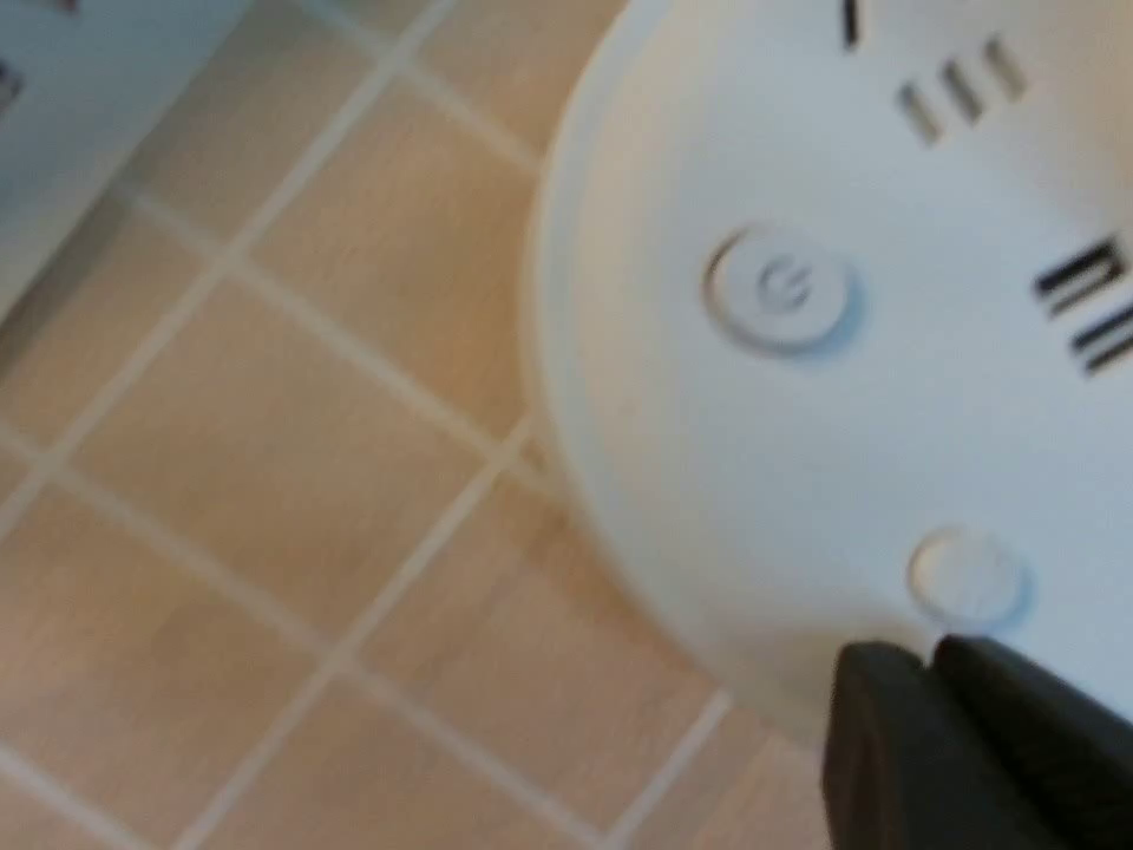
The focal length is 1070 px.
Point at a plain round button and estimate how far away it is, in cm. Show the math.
Position in the image: (963, 576)
Edge pixels: (919, 544), (1011, 617)
Size in the image = √((1011 - 919)² + (617 - 544)²) = 117 px
Real size ≈ 1.4 cm
Distance from the camera = focal length · real size / size in the image = 1070 · 1.4 / 117 = 12.8 cm
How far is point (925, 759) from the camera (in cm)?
9.4
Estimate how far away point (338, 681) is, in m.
0.15
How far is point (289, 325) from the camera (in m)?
0.15
